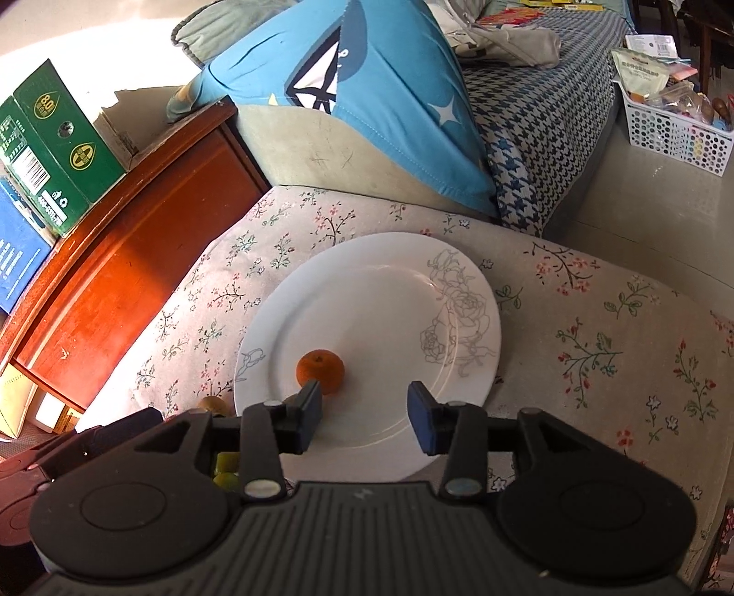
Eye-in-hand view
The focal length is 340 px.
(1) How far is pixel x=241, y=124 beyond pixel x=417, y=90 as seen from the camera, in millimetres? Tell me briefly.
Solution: Roughly 189 mm farther from the camera.
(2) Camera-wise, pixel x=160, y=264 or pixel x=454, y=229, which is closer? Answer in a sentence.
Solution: Pixel x=454, y=229 is the nearer one.
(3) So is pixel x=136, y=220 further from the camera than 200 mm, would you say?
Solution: Yes.
